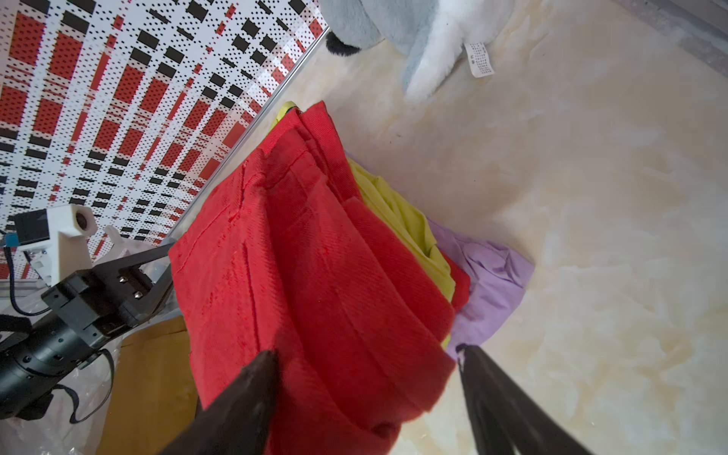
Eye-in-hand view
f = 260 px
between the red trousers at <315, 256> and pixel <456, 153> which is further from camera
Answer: Pixel <456, 153> is the more distant one.
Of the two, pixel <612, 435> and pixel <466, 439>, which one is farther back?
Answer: Pixel <466, 439> is further.
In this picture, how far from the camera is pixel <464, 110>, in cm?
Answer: 24.9 centimetres, roughly.
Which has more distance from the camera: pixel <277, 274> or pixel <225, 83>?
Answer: Pixel <225, 83> is the more distant one.
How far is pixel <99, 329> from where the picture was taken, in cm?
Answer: The depth is 24.6 centimetres.
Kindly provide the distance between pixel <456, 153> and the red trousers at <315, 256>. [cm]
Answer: Roughly 18.5 centimetres.
